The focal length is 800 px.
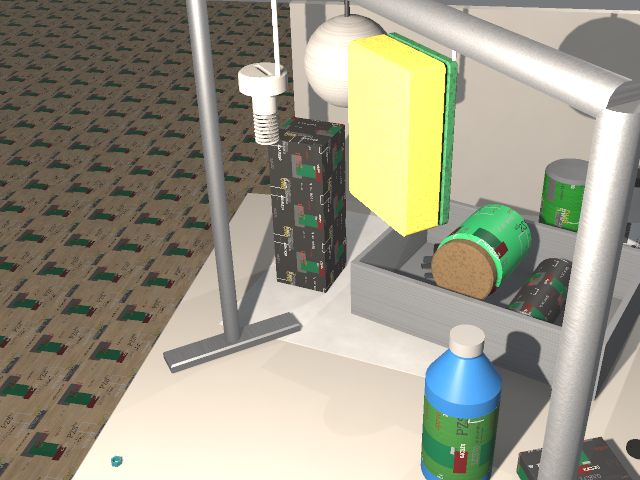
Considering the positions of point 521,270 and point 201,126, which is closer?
point 201,126

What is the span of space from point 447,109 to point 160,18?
5.234m

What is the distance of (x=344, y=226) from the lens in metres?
1.043

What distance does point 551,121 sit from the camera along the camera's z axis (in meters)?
1.472

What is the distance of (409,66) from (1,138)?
367.8 centimetres

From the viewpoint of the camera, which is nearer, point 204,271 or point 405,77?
point 405,77

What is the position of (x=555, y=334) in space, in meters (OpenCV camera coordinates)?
(0.245, 0.098, 0.835)

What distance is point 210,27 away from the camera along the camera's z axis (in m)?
5.114

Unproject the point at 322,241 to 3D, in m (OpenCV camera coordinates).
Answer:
(0.003, 0.002, 0.988)

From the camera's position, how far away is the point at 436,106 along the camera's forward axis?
1.306 ft

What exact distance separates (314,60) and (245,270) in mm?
628

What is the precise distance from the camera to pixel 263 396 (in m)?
0.869

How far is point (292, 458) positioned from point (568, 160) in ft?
1.872

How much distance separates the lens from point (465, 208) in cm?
106.0

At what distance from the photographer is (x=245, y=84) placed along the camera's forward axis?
603 millimetres

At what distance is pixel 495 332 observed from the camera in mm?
878

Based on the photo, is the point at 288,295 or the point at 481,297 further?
the point at 288,295
